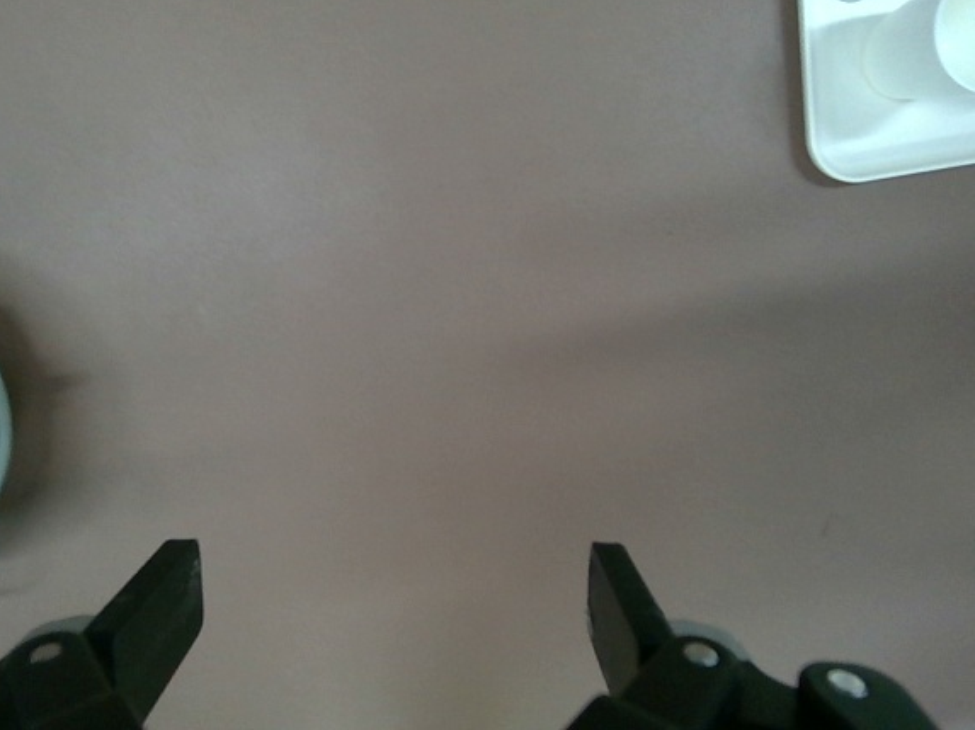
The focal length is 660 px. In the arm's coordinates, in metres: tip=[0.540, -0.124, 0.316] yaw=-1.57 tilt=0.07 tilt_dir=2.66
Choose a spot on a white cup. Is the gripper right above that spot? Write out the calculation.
White cup: pixel (919, 50)
Spot straight below the gripper: (437, 346)
Gap right in the image ≈ 0.282 m
Gap up in the image ≈ 0.183 m
Image right, in the arm's axes = (cos(yaw), sin(yaw)) = (cos(-1.57), sin(-1.57)) = (0.001, -1.000)
Image up, in the arm's axes = (-sin(yaw), cos(yaw)) = (1.000, 0.001)
Move = gap right · image right + gap up · image up = 0.282 · (0.001, -1.000) + 0.183 · (1.000, 0.001) = (0.183, -0.282) m
Target = tip + move = (0.540, -0.124) + (0.183, -0.282) = (0.723, -0.406) m
Length of the move = √(0.183² + (-0.282)²) = 0.336 m
Lined up (within 0.02 m)? 0.336 ≥ 0.02, so no
